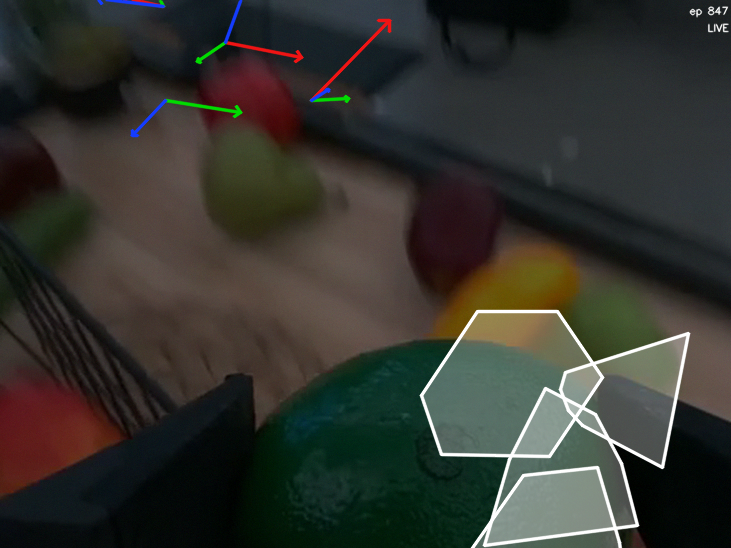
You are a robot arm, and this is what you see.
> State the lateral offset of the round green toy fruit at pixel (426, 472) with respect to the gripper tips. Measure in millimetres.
4 mm left
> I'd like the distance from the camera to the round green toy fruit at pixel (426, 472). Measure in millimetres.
approximately 80 mm
